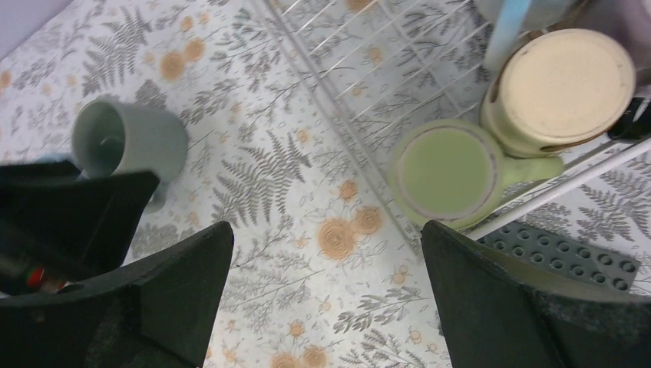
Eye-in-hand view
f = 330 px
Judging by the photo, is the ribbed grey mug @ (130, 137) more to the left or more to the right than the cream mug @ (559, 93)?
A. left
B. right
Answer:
A
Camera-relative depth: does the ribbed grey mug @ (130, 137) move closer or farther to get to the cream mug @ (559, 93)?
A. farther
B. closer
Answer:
B
